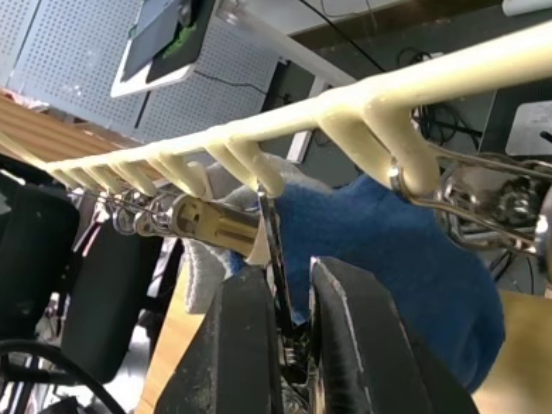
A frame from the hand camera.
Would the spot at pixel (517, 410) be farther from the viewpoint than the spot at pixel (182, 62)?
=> no
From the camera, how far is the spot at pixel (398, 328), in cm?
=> Close to 7.6 cm.
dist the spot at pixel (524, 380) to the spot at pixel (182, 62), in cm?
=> Estimated: 102.9 cm.
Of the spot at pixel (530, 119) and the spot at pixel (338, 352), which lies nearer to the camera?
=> The spot at pixel (338, 352), by the look of it.
